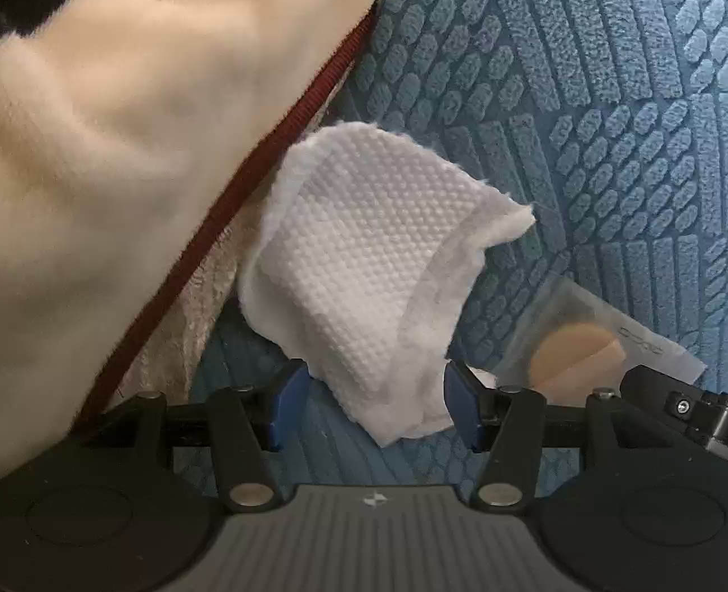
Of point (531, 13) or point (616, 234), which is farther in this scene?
point (616, 234)

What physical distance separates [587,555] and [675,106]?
0.129 metres

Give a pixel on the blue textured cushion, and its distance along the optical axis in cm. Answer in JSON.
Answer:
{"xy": [631, 114], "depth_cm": 10.6}

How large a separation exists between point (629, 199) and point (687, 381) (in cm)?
11.1

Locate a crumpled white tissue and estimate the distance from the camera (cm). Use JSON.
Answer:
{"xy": [372, 278], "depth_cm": 14.0}

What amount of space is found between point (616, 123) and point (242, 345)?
0.497 ft

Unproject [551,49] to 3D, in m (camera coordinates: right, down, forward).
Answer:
(0.055, -0.072, 0.100)

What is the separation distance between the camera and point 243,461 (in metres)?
0.071

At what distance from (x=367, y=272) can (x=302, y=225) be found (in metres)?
0.026

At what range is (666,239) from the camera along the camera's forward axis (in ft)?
0.427

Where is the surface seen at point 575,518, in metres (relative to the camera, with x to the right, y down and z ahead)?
(0.031, 0.034, 0.052)

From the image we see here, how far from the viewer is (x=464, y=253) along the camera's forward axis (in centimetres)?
14.3

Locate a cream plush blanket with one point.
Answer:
[113, 142]

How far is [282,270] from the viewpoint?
132 mm

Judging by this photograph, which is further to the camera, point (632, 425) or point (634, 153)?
point (634, 153)

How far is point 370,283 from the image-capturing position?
0.140m

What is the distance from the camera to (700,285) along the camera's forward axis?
135mm

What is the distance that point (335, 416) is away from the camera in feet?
0.524

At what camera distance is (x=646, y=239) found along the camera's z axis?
0.439ft

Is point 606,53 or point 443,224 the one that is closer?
point 606,53
